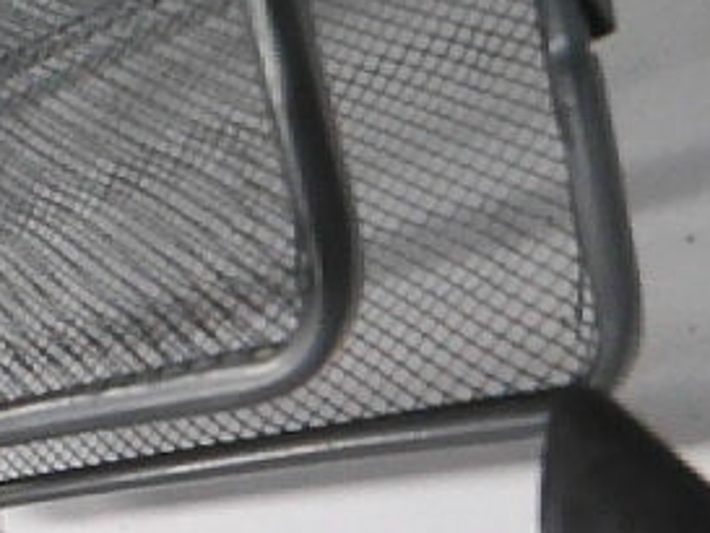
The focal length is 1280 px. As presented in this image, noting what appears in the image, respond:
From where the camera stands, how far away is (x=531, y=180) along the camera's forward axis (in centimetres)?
25.1

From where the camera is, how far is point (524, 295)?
252 millimetres

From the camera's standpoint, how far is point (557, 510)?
111mm

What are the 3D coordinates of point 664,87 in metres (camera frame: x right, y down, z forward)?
(0.056, -0.033, 0.236)

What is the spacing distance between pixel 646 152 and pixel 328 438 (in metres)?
0.078

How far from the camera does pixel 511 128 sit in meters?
0.251

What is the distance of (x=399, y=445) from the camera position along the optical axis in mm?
212

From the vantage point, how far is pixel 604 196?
0.171m

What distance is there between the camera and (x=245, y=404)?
15.8 cm

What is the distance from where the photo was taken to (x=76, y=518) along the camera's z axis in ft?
1.108

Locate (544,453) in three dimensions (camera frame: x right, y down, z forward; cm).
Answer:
(1.6, 1.6, 11.3)

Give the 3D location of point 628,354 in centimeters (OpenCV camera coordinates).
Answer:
(3.7, 1.2, 18.1)

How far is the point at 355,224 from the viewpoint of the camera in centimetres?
13.6
